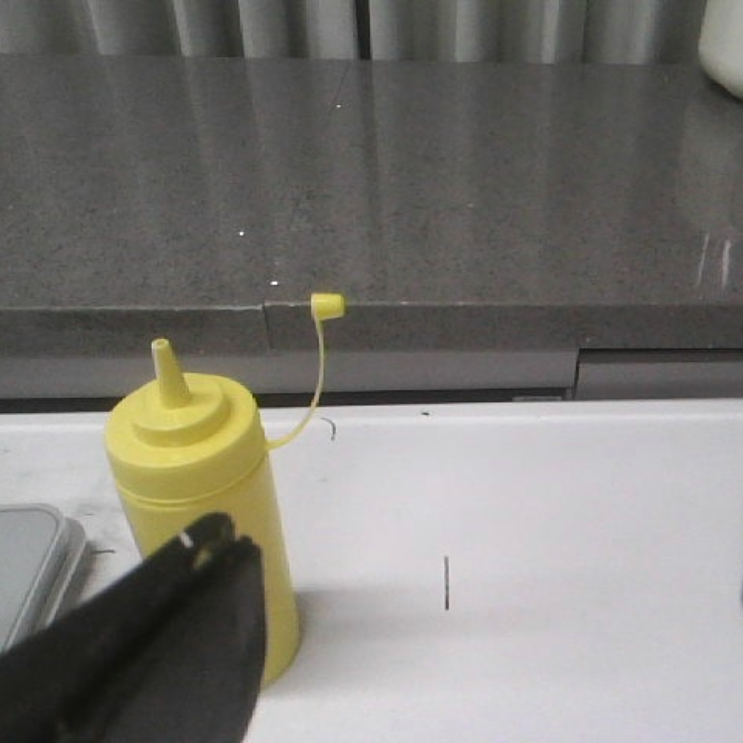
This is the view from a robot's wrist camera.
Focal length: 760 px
### Are the gripper fingertips closer than 9 centimetres to the bottle at pixel (186, 441)? Reply YES or NO.
NO.

